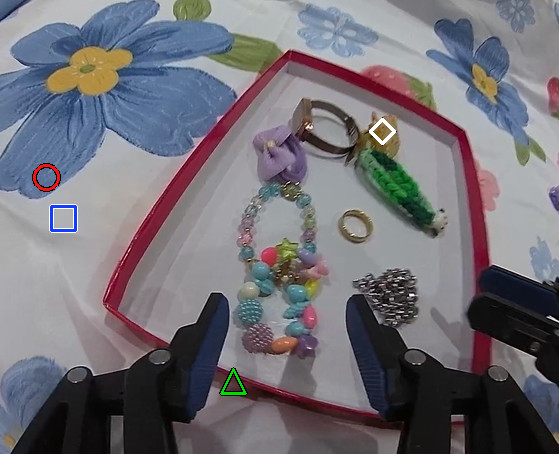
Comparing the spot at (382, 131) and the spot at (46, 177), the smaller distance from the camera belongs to the spot at (46, 177).
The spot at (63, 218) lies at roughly 134 mm from the camera.
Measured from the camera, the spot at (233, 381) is 122 mm away.
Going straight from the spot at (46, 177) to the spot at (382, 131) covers 255 mm.
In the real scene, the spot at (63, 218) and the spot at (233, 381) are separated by 128 mm, point to point.
